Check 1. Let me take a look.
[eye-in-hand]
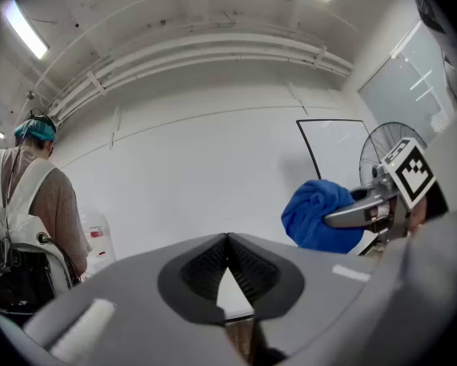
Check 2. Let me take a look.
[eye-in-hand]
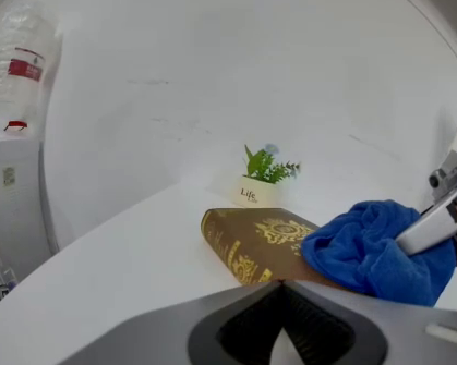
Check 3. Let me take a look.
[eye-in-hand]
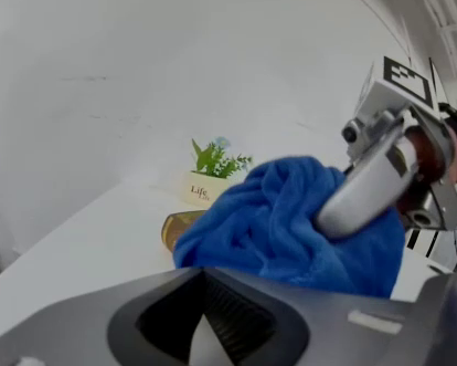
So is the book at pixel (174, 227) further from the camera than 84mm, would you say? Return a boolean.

true

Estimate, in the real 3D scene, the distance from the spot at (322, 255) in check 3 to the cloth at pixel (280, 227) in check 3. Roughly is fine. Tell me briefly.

Around 27mm, point to point.

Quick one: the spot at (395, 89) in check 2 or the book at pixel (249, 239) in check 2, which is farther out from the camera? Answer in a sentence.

The spot at (395, 89) in check 2 is deeper.

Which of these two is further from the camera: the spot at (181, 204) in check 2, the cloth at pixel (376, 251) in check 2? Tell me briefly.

Farther: the spot at (181, 204) in check 2

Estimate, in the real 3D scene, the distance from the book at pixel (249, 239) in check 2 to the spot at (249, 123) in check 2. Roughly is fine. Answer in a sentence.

That's roughly 415mm.

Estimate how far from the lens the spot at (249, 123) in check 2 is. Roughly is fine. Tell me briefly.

Close to 498mm.

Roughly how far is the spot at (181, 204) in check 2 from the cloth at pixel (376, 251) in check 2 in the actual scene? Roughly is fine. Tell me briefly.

Straight line: 357mm.

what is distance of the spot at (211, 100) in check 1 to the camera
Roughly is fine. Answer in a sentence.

I'd estimate 1206mm.

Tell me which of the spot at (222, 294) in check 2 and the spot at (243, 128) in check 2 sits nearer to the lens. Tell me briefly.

Should be the spot at (222, 294) in check 2.

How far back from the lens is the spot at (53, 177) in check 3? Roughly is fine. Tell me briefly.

About 340mm.

